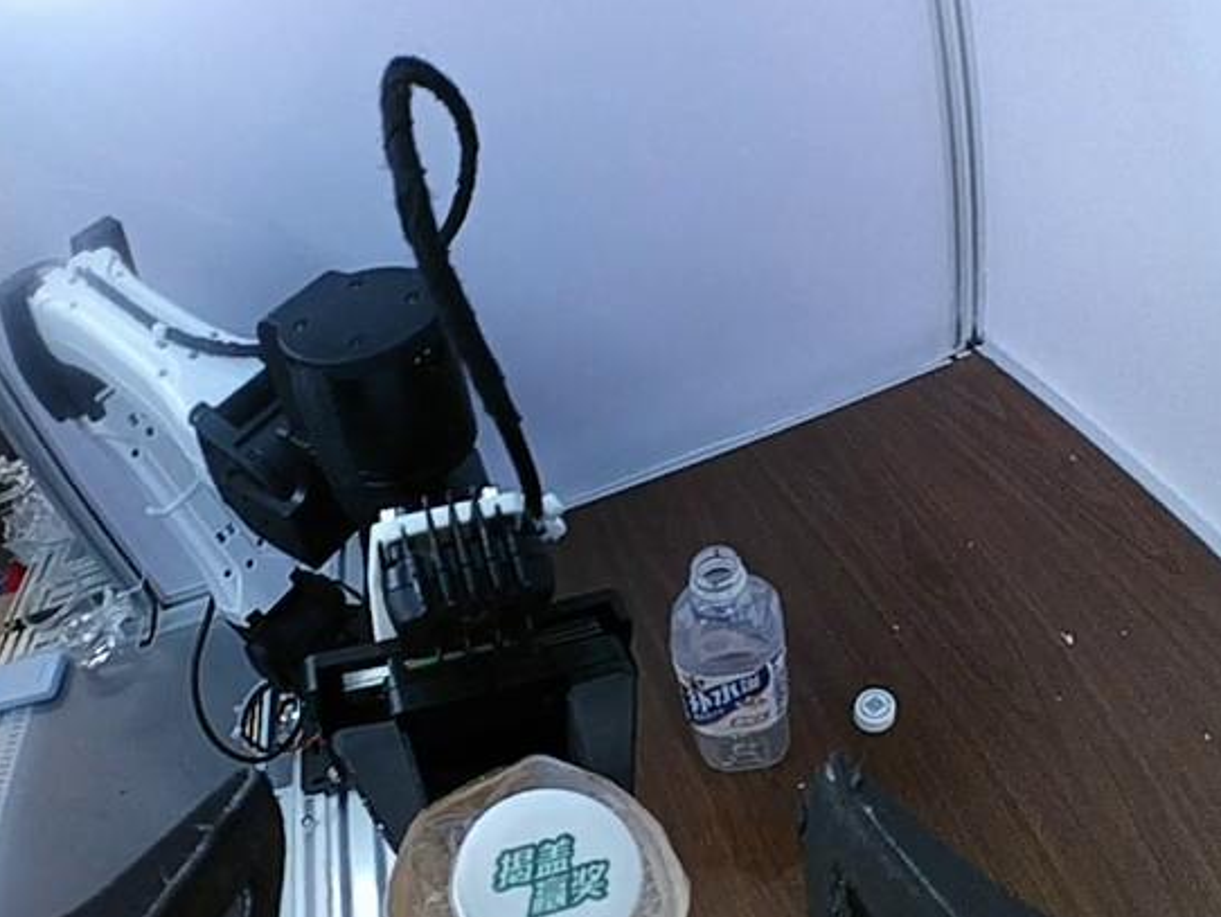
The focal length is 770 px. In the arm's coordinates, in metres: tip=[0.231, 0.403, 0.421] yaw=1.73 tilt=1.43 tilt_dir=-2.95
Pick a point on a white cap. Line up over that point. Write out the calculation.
White cap: at (548, 875)
Where the gripper would land: (577, 871)
Offset right in the image ≈ -0.004 m
Offset up in the image ≈ 0.000 m
Image right, in the arm's axes = (cos(yaw), sin(yaw)) = (cos(1.73), sin(1.73)) = (-0.159, 0.987)
Image up, in the arm's axes = (-sin(yaw), cos(yaw)) = (-0.987, -0.159)
Move = offset right · image right + offset up · image up = -0.004 · (-0.159, 0.987) + 0.000 · (-0.987, -0.159) = (0.001, -0.004) m
Goal = tip + move = (0.231, 0.403) + (0.001, -0.004) = (0.232, 0.399) m
Distance to move = √(0.001² + (-0.004)²) = 0.004 m
Lined up before moving (within 0.02 m)? 0.004 < 0.02, so yes
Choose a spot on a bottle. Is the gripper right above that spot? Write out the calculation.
Bottle: at (728, 627)
Where the gripper would land: (577, 871)
Offset right in the image ≈ 0.044 m
Offset up in the image ≈ 0.225 m
Image right, in the arm's axes = (cos(yaw), sin(yaw)) = (cos(1.73), sin(1.73)) = (-0.159, 0.987)
Image up, in the arm's axes = (-sin(yaw), cos(yaw)) = (-0.987, -0.159)
Move = offset right · image right + offset up · image up = 0.044 · (-0.159, 0.987) + 0.225 · (-0.987, -0.159) = (-0.229, 0.008) m
Goal = tip + move = (0.231, 0.403) + (-0.229, 0.008) = (0.002, 0.411) m
Distance to move = √((-0.229)² + 0.008²) = 0.229 m
Lined up (within 0.02 m)? 0.229 ≥ 0.02, so no
